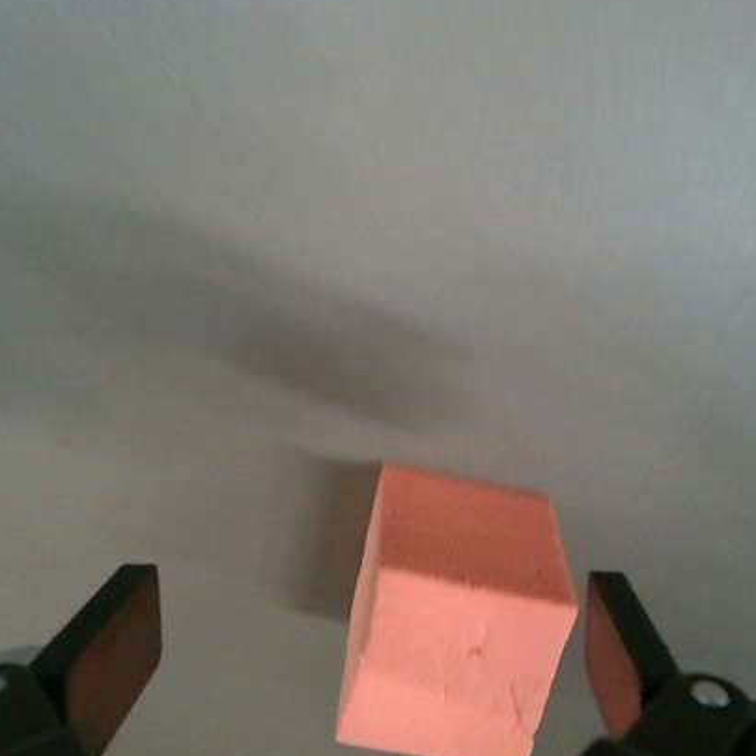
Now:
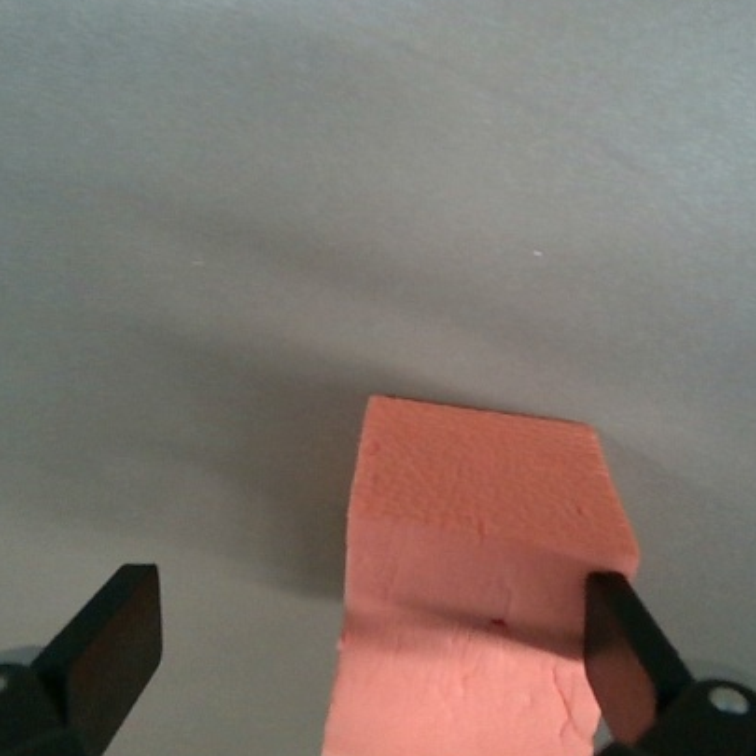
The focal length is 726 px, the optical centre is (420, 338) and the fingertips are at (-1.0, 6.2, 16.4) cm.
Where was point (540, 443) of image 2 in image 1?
[513, 513]
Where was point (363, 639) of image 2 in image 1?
[375, 657]
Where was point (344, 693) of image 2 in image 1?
[357, 694]
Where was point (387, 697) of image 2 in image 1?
[389, 699]
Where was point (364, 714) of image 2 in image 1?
[372, 710]
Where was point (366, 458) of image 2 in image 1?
[380, 517]
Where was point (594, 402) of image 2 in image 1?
[553, 480]
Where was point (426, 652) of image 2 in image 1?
[421, 669]
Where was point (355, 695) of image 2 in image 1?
[366, 696]
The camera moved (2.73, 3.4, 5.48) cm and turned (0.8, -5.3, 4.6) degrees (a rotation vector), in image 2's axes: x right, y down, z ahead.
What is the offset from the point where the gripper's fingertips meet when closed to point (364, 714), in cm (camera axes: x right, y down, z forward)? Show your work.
Match in image 1: (372, 710)
Lens distortion: small
With the camera's turn undone = (372, 710) rotated by (-0.8, 5.3, -4.6) degrees = (470, 723)
Disparity in x = 470 - 364 = 106 px
Pixels from centre = 470 - 420 = 50 px
Depth = (focal length * move right - pixels from centre * move ahead) / disparity = (726 * 2.73 - 50 * 5.48) / 106 = (1981.98 - 274) / 106 = 1707.98 / 106 = 16.1 cm
Right of the camera = (x - centre x) * depth / focal length = (364 - 420) * 16.1 / 726 = -1.2 cm
Down from the camera = (y - centre y) * depth / focal length = (714 - 338) * 16.1 / 726 = 8.3 cm
From the fingertips = (right, down, depth) - fingertips = (-1.2, 8.3, 16.1) - (-1.0, 6.2, 16.4) = (-0.2, 2.1, -0.3) cm
Would the fingertips close on that exact spot? no
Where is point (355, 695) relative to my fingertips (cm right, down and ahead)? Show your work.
Match in image 1: (366, 696)
Lens distortion: small
With the camera's turn undone = (366, 696) rotated by (-0.8, 5.3, -4.6) degrees = (463, 709)
Disparity in x = 463 - 355 = 108 px
Pixels from centre = 463 - 420 = 43 px
Depth = (focal length * move right - pixels from centre * move ahead) / disparity = (726 * 2.73 - 43 * 5.48) / 108 = (1981.98 - 235.64) / 108 = 1746.34 / 108 = 16.2 cm
Right of the camera = (x - centre x) * depth / focal length = (355 - 420) * 16.2 / 726 = -1.5 cm
Down from the camera = (y - centre y) * depth / focal length = (695 - 338) * 16.2 / 726 = 8.0 cm
From the fingertips = (right, down, depth) - fingertips = (-1.5, 8.0, 16.2) - (-1.0, 6.2, 16.4) = (-0.5, 1.8, -0.2) cm
Would the fingertips close on that exact spot? maybe
